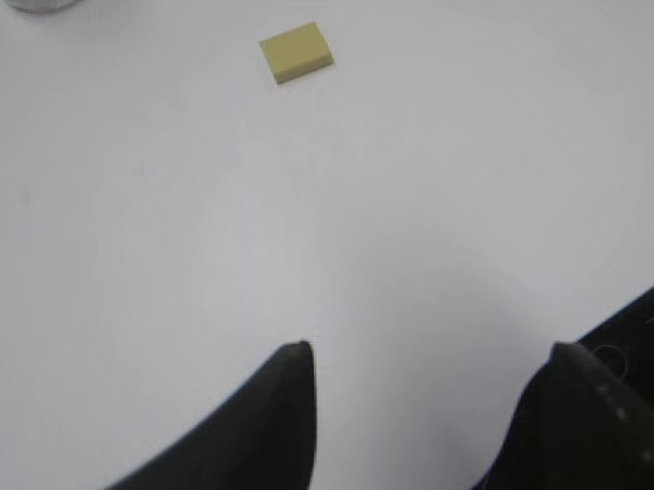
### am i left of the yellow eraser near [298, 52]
No.

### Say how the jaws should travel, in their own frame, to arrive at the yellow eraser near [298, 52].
Left by 64 mm / up by 32 mm / forward by 243 mm.

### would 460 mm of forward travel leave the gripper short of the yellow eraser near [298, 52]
No.

